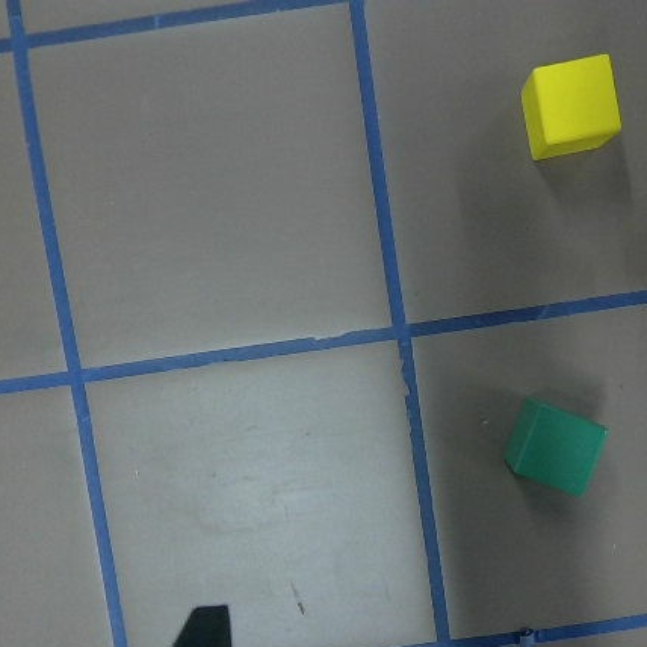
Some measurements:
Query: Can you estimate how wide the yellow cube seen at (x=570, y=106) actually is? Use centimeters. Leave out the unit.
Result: 5.9
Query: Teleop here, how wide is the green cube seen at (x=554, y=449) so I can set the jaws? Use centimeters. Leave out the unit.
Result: 5.7
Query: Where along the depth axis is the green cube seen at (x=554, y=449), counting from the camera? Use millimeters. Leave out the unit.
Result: 464
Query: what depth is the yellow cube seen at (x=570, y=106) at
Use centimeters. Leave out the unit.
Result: 44.6
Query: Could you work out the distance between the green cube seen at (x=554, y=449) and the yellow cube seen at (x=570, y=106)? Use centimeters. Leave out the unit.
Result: 22.0
